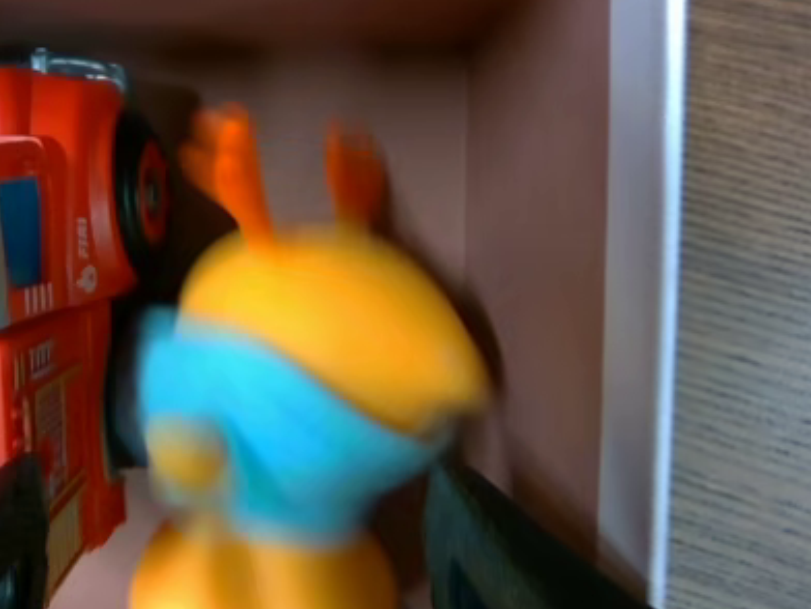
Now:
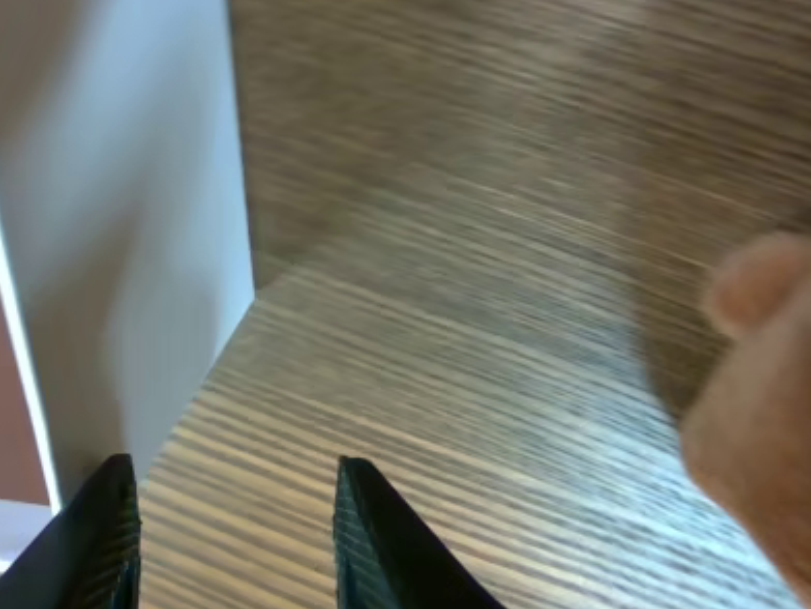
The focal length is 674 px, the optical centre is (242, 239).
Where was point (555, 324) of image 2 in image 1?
out of view
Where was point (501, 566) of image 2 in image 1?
out of view
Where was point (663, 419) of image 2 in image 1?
out of view
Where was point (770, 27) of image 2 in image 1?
out of view
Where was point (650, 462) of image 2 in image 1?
out of view
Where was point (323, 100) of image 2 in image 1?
out of view
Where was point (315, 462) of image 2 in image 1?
out of view
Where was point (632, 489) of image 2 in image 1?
out of view
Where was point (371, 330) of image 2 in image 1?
out of view
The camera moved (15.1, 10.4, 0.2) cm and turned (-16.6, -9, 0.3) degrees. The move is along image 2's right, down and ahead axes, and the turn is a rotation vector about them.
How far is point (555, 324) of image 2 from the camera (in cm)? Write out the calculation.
Same point in image 1: out of view, so can't triangulate
Depth: about 15.5 cm
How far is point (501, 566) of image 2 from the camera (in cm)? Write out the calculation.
Same point in image 1: out of view, so can't triangulate
Depth: about 18.3 cm
